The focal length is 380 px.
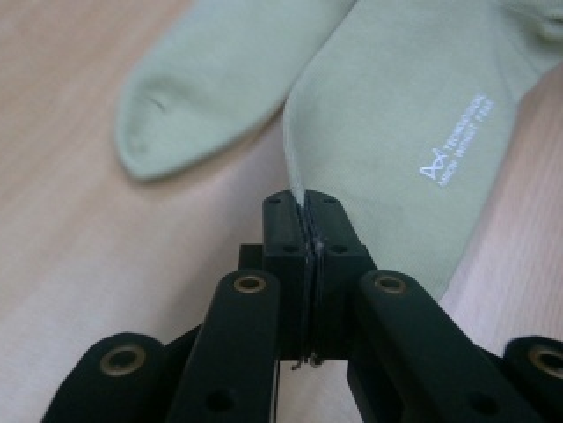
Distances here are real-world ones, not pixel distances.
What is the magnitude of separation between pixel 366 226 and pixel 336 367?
0.053 meters

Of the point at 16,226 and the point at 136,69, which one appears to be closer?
the point at 16,226

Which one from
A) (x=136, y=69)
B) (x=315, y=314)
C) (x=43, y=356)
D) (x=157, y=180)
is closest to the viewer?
(x=315, y=314)

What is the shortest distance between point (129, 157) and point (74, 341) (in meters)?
0.079

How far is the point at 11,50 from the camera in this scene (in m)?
0.193

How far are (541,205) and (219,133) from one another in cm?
14.7

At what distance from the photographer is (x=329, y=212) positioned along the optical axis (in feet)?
0.328

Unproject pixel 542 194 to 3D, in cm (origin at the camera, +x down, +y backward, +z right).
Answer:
(-0.7, -17.3, 11.5)

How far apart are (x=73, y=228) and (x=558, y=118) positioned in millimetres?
230

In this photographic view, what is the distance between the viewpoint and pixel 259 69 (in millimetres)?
191

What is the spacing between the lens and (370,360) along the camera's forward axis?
7.4 centimetres

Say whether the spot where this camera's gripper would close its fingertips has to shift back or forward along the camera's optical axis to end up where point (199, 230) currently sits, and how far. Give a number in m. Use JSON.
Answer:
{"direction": "forward", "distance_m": 0.044}

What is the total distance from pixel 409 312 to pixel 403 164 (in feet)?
0.291

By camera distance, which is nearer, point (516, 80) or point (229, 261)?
point (229, 261)

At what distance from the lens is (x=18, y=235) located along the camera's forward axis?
0.498ft

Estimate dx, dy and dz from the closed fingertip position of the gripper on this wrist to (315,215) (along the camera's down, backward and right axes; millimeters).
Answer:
(-6, 16, 5)

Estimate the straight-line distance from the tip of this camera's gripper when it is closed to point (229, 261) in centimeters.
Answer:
4.8

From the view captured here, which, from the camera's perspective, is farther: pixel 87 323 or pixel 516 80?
pixel 516 80

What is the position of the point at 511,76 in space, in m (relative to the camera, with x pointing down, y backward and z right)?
(-0.063, -0.183, 0.107)

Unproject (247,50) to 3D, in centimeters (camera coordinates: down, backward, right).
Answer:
(-8.2, -19.4, -1.8)

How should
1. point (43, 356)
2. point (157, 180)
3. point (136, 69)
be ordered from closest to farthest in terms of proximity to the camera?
1. point (43, 356)
2. point (157, 180)
3. point (136, 69)

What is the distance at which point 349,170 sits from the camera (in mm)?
140

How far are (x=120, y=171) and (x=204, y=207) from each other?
0.042m

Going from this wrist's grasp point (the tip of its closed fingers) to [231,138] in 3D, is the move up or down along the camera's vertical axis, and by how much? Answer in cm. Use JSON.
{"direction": "up", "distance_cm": 4.2}

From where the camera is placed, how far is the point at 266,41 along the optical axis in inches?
7.77

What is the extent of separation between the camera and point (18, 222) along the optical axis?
15.4cm

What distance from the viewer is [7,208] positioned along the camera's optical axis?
0.156 metres
